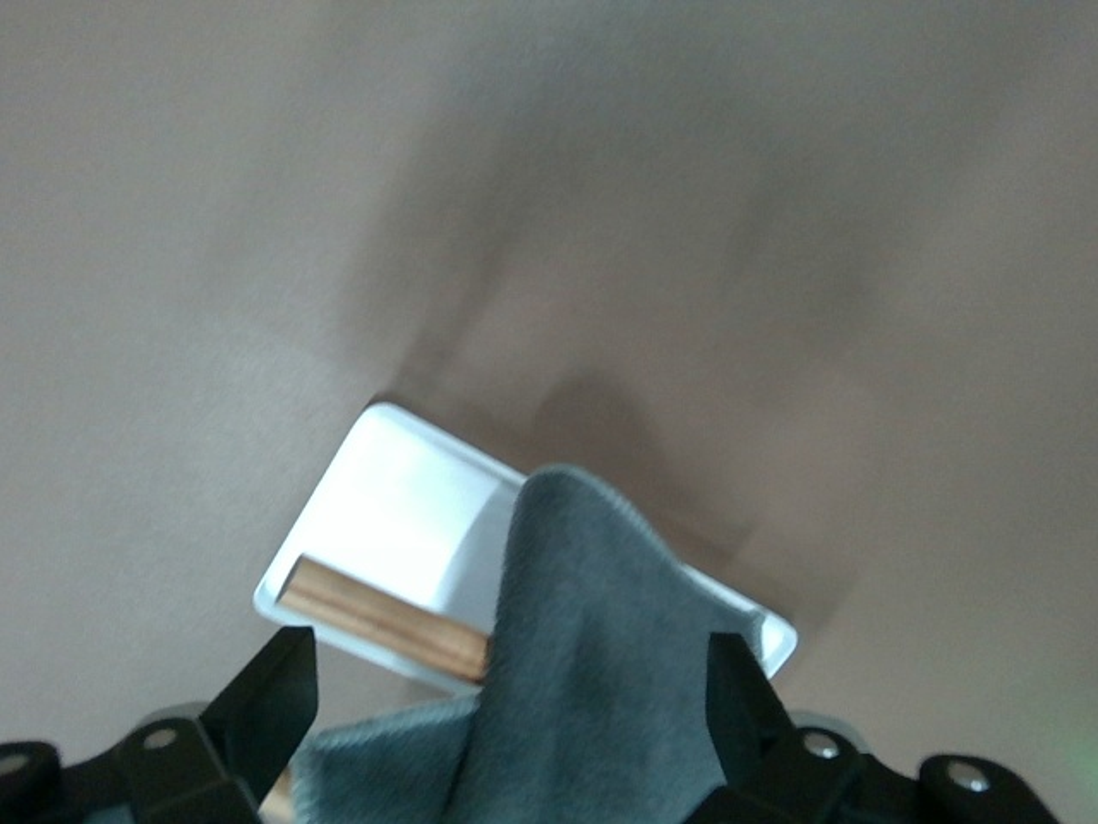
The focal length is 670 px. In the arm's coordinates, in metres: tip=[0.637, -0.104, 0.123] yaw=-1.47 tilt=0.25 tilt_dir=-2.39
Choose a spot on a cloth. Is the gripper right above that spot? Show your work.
Cloth: at (573, 653)
Spot straight below the gripper: (499, 586)
Gap right in the picture ≈ 0.020 m
Gap up in the picture ≈ -0.016 m
Picture right, in the arm's axes = (cos(yaw), sin(yaw)) = (cos(-1.47), sin(-1.47)) = (0.101, -0.995)
Picture up, in the arm's axes = (-sin(yaw), cos(yaw)) = (0.995, 0.101)
Move = gap right × picture right + gap up × picture up = 0.020 × (0.101, -0.995) + (-0.016) × (0.995, 0.101) = (-0.014, -0.022) m
Goal = tip + move = (0.637, -0.104) + (-0.014, -0.022) = (0.623, -0.126) m
Length of the move = √((-0.014)² + (-0.022)²) = 0.026 m
Lined up (within 0.02 m)? 0.026 ≥ 0.02, so no
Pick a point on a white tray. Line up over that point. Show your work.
White tray: at (405, 500)
Spot straight below the gripper: (499, 586)
Gap right in the picture ≈ -0.032 m
Gap up in the picture ≈ -0.003 m
Picture right, in the arm's axes = (cos(yaw), sin(yaw)) = (cos(-1.47), sin(-1.47)) = (0.101, -0.995)
Picture up, in the arm's axes = (-sin(yaw), cos(yaw)) = (0.995, 0.101)
Move = gap right × picture right + gap up × picture up = -0.032 × (0.101, -0.995) + (-0.003) × (0.995, 0.101) = (-0.006, 0.032) m
Goal = tip + move = (0.637, -0.104) + (-0.006, 0.032) = (0.631, -0.072) m
Length of the move = √((-0.006)² + 0.032²) = 0.033 m
Already lined up (within 0.02 m)? 0.033 ≥ 0.02, so no
